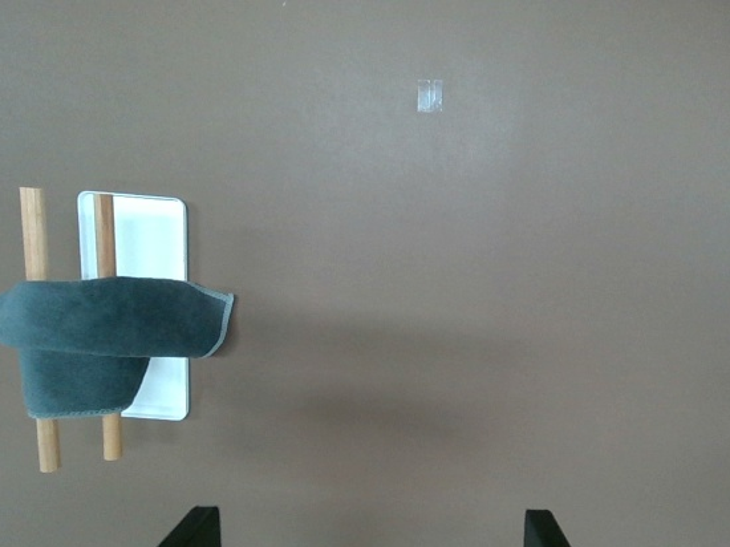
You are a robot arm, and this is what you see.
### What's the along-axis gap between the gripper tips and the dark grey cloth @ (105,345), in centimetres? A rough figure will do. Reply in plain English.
27 cm more.

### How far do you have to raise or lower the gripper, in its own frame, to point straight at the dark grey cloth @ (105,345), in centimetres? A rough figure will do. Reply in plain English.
Should be 2 cm up.

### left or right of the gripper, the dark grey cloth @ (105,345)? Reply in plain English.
Going by the photo, left.

